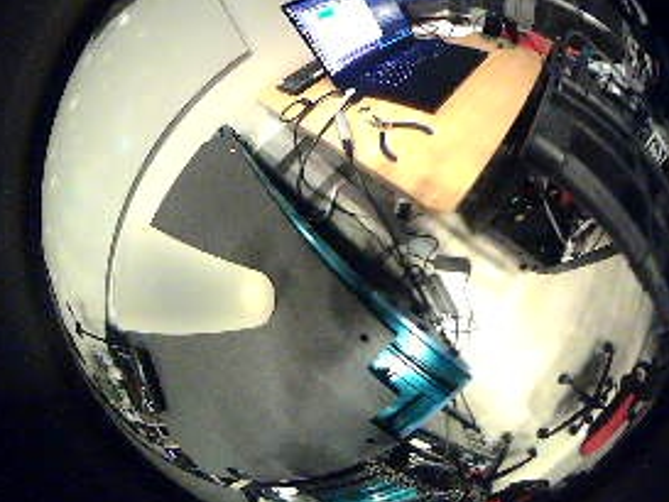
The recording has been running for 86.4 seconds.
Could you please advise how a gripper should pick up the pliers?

Grip them gently by a handle and keep clear of the nearby cables.

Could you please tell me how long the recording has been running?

The recording has been running for 86.4 seconds.

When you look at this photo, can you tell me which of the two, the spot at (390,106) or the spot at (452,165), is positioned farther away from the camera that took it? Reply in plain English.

Checking the spot at (390,106) against the spot at (452,165), the farther from the camera turns out to be the spot at (390,106).

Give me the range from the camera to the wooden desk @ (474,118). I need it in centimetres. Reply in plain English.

From where the picture was taken, the wooden desk @ (474,118) is about 18.9 cm away.

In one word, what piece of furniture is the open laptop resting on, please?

Table

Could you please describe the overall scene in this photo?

This is a wide, fisheye view of a cluttered workspace. An open laptop and a pair of pliers lie on a wooden table, with loose cables hanging nearby. A large grey surface with a shiny teal edge fills much of the foreground.

